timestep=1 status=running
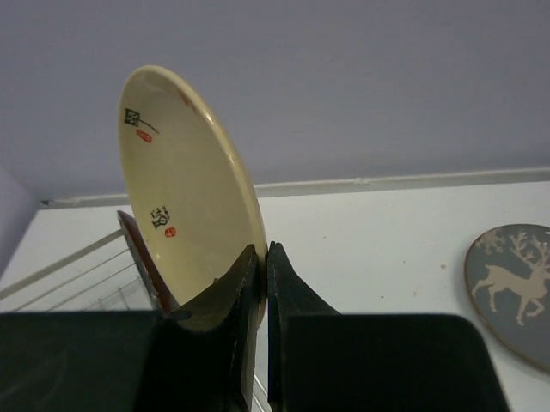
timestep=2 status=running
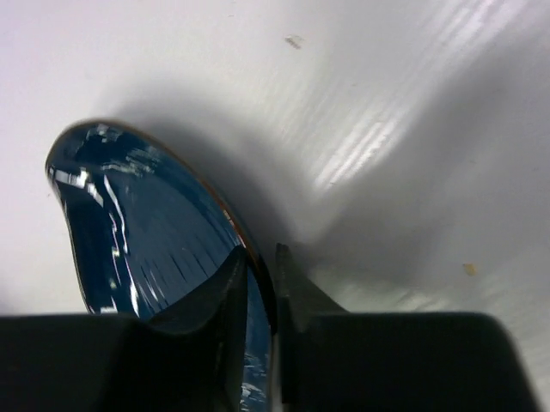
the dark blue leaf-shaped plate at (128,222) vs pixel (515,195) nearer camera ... pixel (515,195)
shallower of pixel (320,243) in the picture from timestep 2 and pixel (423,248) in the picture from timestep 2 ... pixel (423,248) in the picture from timestep 2
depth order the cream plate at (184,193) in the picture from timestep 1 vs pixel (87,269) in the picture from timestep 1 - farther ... pixel (87,269) in the picture from timestep 1
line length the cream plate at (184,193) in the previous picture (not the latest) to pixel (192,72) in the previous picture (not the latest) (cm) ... 30.6
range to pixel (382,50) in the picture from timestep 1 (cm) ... 43.1
